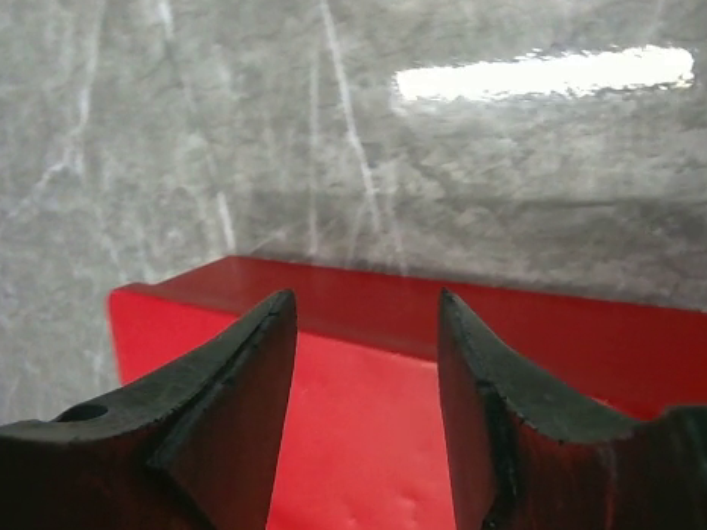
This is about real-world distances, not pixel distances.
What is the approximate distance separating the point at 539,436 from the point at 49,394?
0.58 meters

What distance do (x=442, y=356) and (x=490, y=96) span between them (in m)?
0.10

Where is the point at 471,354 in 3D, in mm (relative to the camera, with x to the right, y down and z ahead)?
(20, 15, 101)

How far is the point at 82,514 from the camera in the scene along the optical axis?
0.06 m

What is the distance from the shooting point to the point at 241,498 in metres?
0.10

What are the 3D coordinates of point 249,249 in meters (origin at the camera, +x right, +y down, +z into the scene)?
(-0.053, -0.008, 0.307)

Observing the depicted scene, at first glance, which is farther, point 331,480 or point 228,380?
point 331,480

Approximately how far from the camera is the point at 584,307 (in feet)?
0.63

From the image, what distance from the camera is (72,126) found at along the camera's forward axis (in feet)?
1.25

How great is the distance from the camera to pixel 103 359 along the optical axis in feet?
1.50

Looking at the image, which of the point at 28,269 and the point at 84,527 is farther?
the point at 28,269

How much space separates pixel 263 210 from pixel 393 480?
0.15 metres

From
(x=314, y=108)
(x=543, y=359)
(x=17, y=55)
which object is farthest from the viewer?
(x=17, y=55)

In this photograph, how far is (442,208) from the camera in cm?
22.5

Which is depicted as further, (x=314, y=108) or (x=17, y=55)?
(x=17, y=55)

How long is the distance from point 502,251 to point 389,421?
0.08 meters

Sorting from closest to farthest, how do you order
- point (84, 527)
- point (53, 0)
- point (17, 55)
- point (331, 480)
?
point (84, 527) < point (331, 480) < point (53, 0) < point (17, 55)

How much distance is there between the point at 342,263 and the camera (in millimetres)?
268

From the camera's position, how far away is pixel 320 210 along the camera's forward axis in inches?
10.45

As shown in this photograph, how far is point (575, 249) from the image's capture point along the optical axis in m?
0.20

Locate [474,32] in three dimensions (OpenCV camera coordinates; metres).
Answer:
(0.040, -0.078, 0.194)

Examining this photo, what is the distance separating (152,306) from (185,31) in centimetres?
13.4

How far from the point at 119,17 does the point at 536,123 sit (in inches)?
9.40
